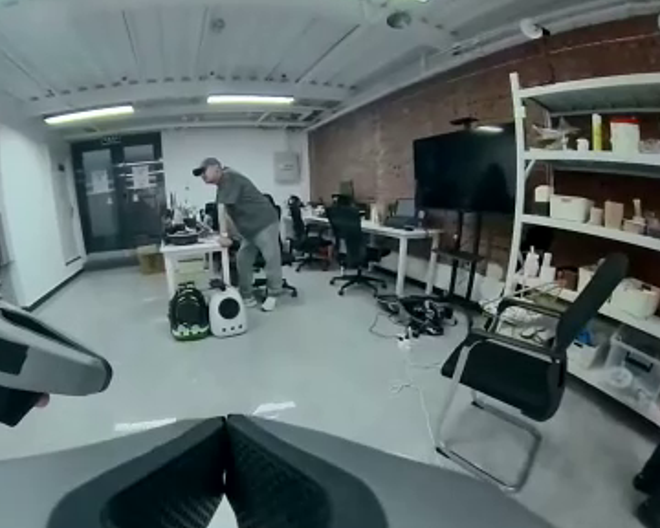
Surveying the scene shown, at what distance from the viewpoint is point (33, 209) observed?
2.513 meters

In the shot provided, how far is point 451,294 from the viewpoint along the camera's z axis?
124.27 inches

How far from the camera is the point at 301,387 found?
167.7cm

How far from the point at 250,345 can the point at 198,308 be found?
55.0cm

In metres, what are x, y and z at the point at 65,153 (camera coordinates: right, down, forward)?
(-4.916, -2.383, 3.611)

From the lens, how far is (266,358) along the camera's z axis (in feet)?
6.470

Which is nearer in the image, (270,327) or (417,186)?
(270,327)

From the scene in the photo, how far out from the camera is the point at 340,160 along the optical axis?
527.0cm

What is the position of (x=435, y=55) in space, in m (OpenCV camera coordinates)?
(1.431, -2.472, 3.105)

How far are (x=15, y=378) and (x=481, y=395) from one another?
2078mm

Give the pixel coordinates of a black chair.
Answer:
[519, 373]

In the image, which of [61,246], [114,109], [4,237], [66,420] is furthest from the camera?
[61,246]

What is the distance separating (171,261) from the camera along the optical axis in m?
2.258

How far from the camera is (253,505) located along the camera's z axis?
0.074m

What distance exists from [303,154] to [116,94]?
3.916m

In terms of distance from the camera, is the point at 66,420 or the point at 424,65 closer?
the point at 66,420

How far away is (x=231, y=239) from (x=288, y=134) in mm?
4149

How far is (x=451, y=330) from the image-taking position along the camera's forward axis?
8.462ft
